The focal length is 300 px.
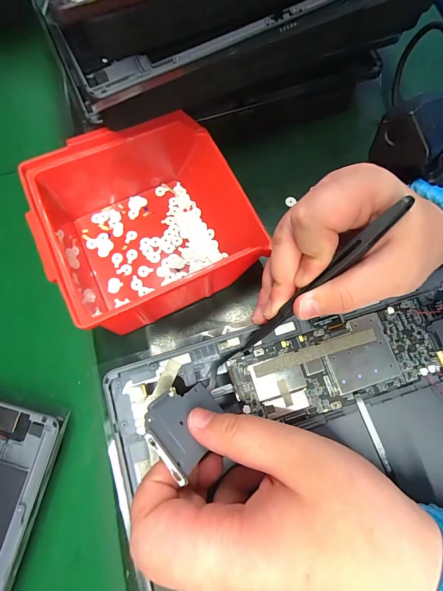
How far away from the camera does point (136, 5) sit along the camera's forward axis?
0.162 m

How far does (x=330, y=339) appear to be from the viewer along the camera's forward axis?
0.180m

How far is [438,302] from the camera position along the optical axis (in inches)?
7.31

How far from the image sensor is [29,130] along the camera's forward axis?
58.7 cm

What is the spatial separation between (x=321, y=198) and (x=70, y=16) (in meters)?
0.160

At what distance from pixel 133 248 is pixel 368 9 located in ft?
0.735

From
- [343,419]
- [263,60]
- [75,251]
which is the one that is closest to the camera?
[343,419]

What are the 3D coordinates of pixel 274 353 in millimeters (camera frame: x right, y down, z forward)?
(32, 35, 179)

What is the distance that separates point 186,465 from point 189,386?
50mm

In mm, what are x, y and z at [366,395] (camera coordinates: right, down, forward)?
(83, 58, 173)

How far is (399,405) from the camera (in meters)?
0.173

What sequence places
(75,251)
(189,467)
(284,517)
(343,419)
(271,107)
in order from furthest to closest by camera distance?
1. (271,107)
2. (75,251)
3. (343,419)
4. (189,467)
5. (284,517)

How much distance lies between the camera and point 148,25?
17.1cm

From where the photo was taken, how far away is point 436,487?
164 millimetres

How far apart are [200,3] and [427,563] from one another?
27.5 cm

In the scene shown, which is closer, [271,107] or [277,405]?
[277,405]

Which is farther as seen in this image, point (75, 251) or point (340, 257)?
point (75, 251)

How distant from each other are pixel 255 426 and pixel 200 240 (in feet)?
0.523

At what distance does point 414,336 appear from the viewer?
18.1cm

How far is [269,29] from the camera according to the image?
18.0 cm

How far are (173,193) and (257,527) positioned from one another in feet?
0.780

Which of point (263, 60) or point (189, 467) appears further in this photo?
point (263, 60)

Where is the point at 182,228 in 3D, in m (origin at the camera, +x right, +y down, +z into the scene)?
(-0.033, -0.056, 0.251)
